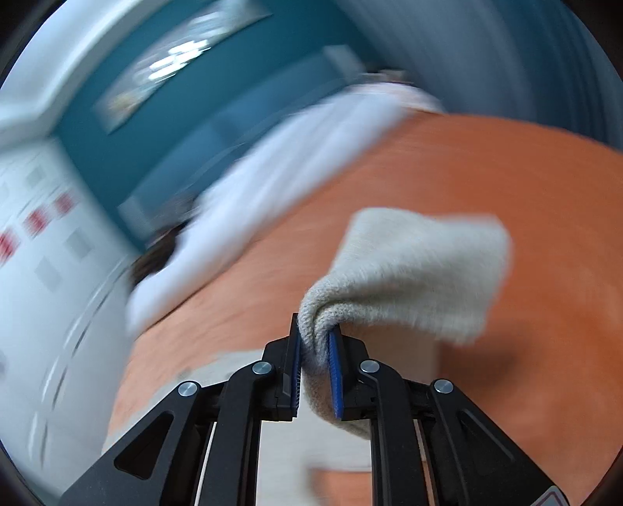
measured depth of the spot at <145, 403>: 47 cm.
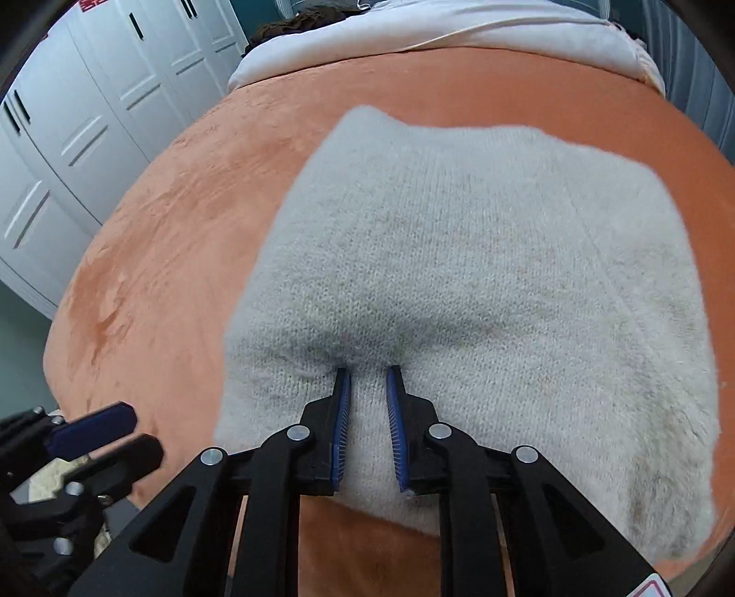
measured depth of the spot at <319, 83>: 47 cm.
